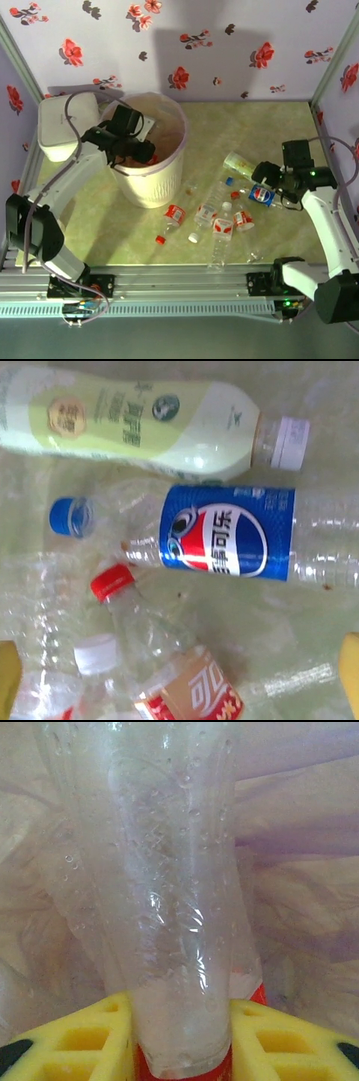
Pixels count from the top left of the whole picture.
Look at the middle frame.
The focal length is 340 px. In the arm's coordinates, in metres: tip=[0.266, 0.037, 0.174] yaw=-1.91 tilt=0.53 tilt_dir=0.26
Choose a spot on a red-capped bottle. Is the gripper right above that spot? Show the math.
Red-capped bottle: at (170, 660)
Where the gripper would land: (238, 580)
Error right in the picture ≈ -0.048 m
Error up in the picture ≈ -0.056 m
Picture right, in the arm's axes = (cos(yaw), sin(yaw)) = (cos(-1.91), sin(-1.91)) = (-0.333, -0.943)
Picture up, in the arm's axes = (-sin(yaw), cos(yaw)) = (0.943, -0.333)
Move = error right × picture right + error up × picture up = -0.048 × (-0.333, -0.943) + (-0.056) × (0.943, -0.333) = (-0.037, 0.064) m
Target = tip + move = (0.266, 0.037) + (-0.037, 0.064) = (0.229, 0.101) m
Length of the move = √((-0.037)² + 0.064²) = 0.074 m
Lined up (within 0.02 m)? 0.074 ≥ 0.02, so no
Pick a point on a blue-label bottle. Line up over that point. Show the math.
Blue-label bottle: at (240, 533)
Where the gripper would land: (238, 580)
Error right in the picture ≈ 0.003 m
Error up in the picture ≈ 0.028 m
Picture right, in the arm's axes = (cos(yaw), sin(yaw)) = (cos(-1.91), sin(-1.91)) = (-0.333, -0.943)
Picture up, in the arm's axes = (-sin(yaw), cos(yaw)) = (0.943, -0.333)
Move = error right × picture right + error up × picture up = 0.003 × (-0.333, -0.943) + 0.028 × (0.943, -0.333) = (0.025, -0.012) m
Target = tip + move = (0.266, 0.037) + (0.025, -0.012) = (0.291, 0.025) m
Length of the move = √(0.025² + (-0.012)²) = 0.028 m
Lined up before the move (within 0.02 m)? 0.028 ≥ 0.02, so no
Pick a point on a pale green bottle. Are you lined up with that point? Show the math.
Pale green bottle: at (127, 424)
Where the gripper would land: (238, 580)
Error right in the picture ≈ -0.062 m
Error up in the picture ≈ 0.095 m
Picture right, in the arm's axes = (cos(yaw), sin(yaw)) = (cos(-1.91), sin(-1.91)) = (-0.333, -0.943)
Picture up, in the arm's axes = (-sin(yaw), cos(yaw)) = (0.943, -0.333)
Move = error right × picture right + error up × picture up = -0.062 × (-0.333, -0.943) + 0.095 × (0.943, -0.333) = (0.110, 0.027) m
Target = tip + move = (0.266, 0.037) + (0.110, 0.027) = (0.376, 0.064) m
Length of the move = √(0.110² + 0.027²) = 0.113 m
Lined up (within 0.02 m)? 0.113 ≥ 0.02, so no
